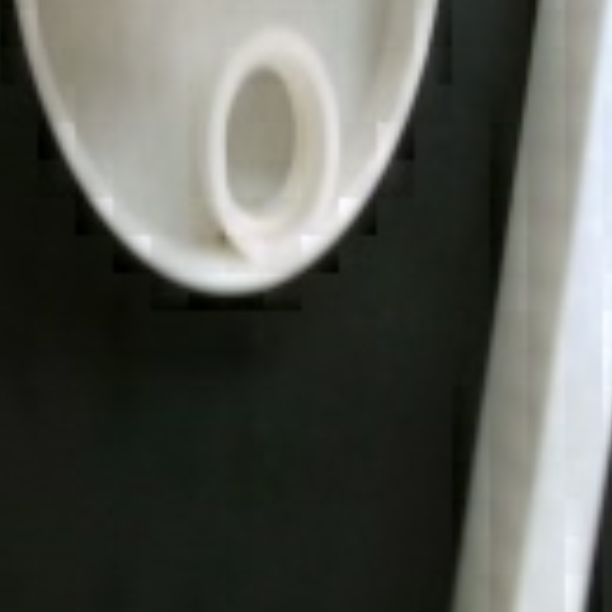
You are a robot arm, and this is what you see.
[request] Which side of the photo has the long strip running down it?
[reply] The long strip runs down the right side.
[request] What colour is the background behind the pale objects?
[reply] Very dark, almost black
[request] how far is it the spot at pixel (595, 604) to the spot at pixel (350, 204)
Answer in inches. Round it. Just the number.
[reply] 5
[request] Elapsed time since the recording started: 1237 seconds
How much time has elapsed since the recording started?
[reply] 1237 seconds have elapsed since the recording started.
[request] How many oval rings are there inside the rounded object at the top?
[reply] There is one oval ring inside it.
